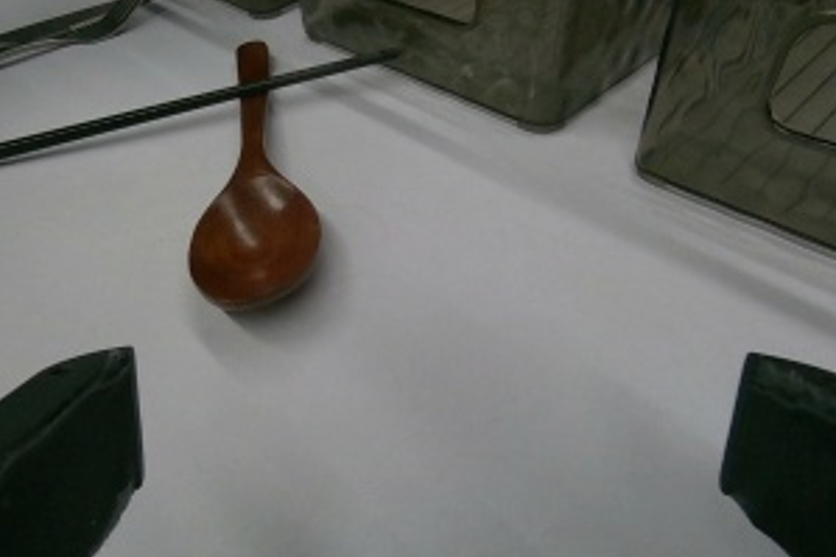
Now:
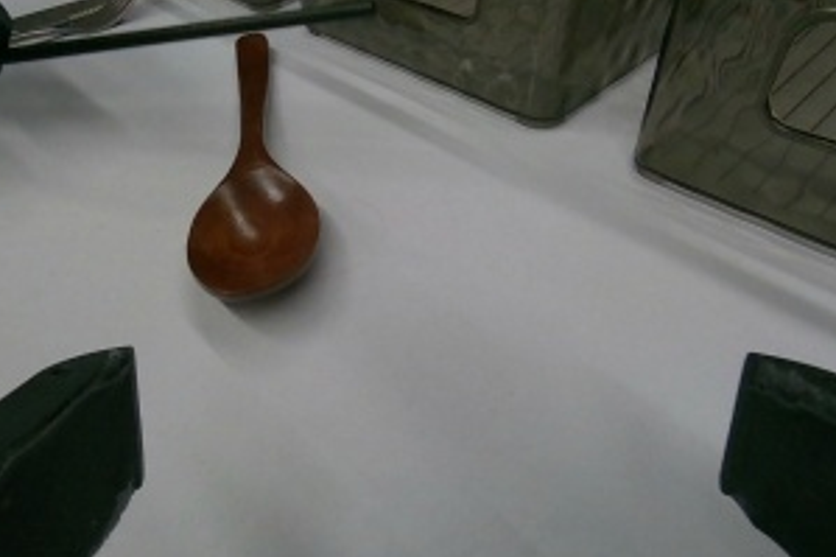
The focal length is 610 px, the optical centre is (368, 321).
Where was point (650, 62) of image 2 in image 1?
[650, 66]
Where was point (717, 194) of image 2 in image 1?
[719, 197]
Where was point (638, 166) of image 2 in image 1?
[639, 170]
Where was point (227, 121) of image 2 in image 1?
[228, 129]
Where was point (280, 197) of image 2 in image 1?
[281, 205]
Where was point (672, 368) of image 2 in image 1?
[675, 373]
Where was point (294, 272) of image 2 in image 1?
[296, 280]
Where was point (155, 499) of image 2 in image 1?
[157, 509]
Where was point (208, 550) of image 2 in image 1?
out of view
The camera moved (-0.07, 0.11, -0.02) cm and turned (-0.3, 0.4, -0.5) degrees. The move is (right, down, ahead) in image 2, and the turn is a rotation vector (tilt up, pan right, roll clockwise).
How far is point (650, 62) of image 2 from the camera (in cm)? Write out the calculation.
Match in image 1: (650, 66)
Lens distortion: small
Without the rotation = (650, 66) rotated by (0.3, -0.4, 0.5) degrees = (648, 66)
Parallax in y = 66 - 62 = 4 px, too small to triangulate
Depth by eye ≈ 25.0 cm
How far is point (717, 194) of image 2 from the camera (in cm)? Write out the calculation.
Match in image 1: (719, 197)
Lens distortion: small
Without the rotation = (719, 197) rotated by (0.3, -0.4, 0.5) degrees = (715, 197)
Parallax in y = 197 - 194 = 3 px, too small to triangulate
Depth by eye ≈ 19.1 cm
